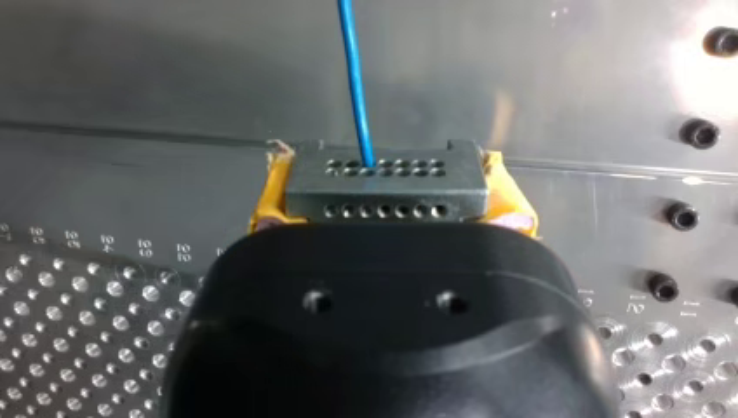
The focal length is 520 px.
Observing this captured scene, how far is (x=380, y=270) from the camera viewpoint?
7.2 centimetres

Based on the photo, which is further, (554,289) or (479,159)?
(479,159)

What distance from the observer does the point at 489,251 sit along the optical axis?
75 millimetres

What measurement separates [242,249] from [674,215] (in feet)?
0.569

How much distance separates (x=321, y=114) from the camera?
0.210 metres

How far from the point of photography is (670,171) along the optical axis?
190 millimetres

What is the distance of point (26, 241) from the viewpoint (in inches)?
10.40

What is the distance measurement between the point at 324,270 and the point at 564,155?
0.492 ft

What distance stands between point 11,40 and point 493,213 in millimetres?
227

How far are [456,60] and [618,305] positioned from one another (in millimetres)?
118

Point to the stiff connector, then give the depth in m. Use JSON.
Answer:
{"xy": [383, 178], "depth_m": 0.114}

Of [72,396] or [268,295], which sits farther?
[72,396]

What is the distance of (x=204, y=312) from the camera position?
0.229 feet

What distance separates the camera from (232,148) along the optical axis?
0.732 feet

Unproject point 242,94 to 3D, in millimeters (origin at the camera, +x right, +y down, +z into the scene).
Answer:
(-51, -49, 214)

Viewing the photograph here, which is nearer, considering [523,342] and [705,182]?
[523,342]

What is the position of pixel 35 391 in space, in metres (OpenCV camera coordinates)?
(-0.193, 0.102, 0.303)

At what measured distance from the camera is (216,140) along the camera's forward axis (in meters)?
0.223
